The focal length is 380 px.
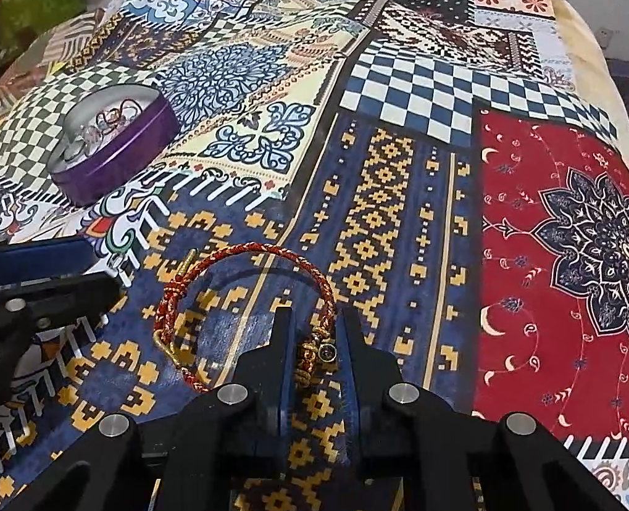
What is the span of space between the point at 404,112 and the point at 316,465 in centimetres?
19.2

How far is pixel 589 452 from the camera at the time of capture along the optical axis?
0.103 m

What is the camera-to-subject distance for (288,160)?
0.189 meters

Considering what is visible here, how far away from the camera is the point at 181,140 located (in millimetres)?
241

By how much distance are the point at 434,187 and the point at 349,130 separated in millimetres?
56

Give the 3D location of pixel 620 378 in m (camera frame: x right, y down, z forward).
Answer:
(0.131, 0.056, 0.118)

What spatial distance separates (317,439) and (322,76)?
19.9 centimetres

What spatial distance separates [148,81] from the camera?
28.9 cm

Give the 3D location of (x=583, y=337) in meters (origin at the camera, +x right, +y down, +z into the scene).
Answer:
(0.114, 0.037, 0.131)

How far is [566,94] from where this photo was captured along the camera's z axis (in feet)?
0.797

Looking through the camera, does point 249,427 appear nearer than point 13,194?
Yes

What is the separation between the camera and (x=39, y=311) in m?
0.114

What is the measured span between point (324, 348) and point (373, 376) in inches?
1.69

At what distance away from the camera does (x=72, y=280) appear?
132mm

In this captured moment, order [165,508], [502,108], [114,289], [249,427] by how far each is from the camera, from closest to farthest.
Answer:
[165,508] < [249,427] < [114,289] < [502,108]

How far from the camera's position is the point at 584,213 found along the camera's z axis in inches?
6.71

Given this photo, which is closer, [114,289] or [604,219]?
[114,289]
